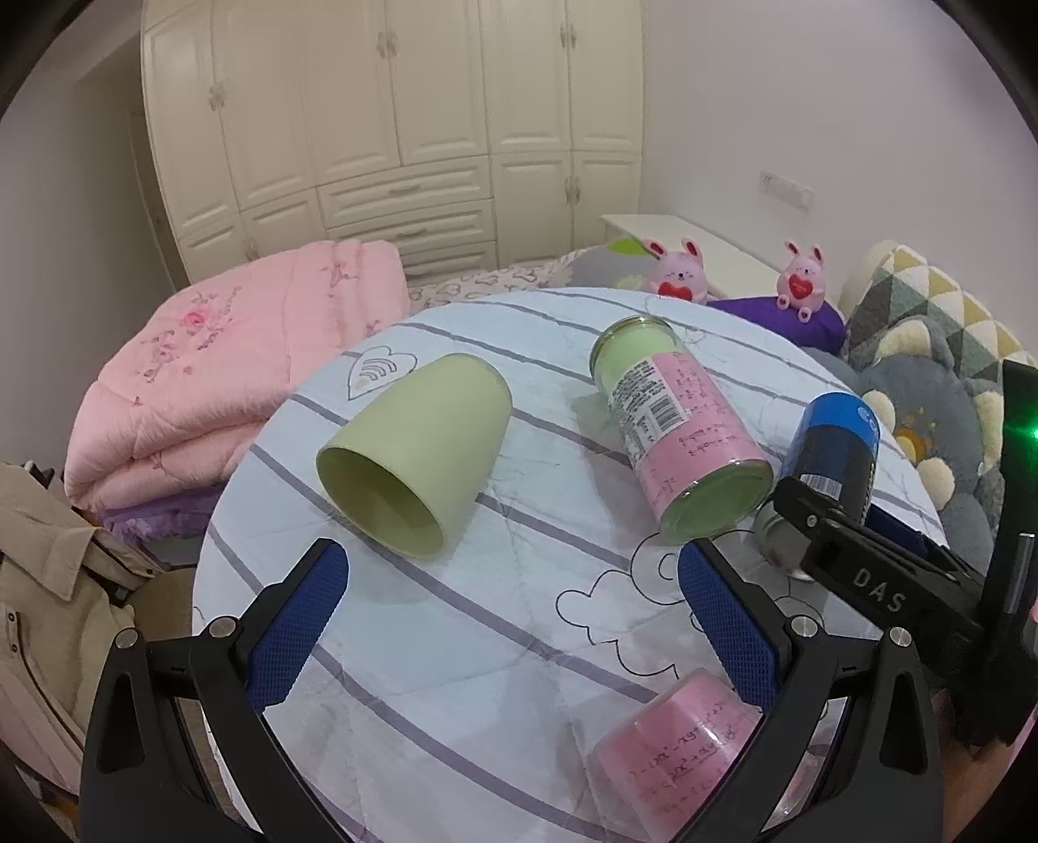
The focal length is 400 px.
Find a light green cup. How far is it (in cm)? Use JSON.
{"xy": [416, 464], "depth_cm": 16.7}
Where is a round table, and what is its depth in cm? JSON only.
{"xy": [455, 649], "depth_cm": 16.6}
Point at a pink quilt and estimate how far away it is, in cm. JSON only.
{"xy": [215, 377], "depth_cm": 62.5}
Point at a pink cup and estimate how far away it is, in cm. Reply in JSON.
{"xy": [682, 746], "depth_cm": 8.8}
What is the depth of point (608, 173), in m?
1.689
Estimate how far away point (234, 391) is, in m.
0.616
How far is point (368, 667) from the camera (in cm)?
15.8
